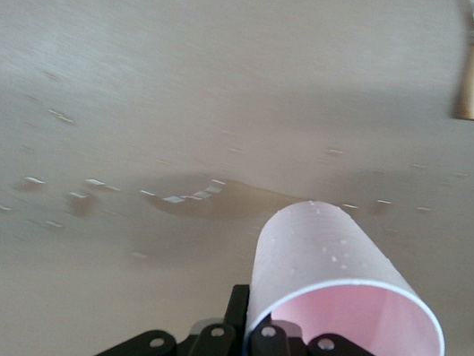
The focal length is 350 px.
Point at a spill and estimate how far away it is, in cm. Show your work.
Position in the image: (30, 184)
Edges: (16, 184), (45, 184)
Span in the image = 45 - 16 = 29 px
Actual span ≈ 2.3 cm
Distance from the camera = focal length * actual span / span in the image = 350 * 2.3 / 29 = 27.8 cm
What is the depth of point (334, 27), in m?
0.269
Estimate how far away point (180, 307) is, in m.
0.328
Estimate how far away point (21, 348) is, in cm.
32.5
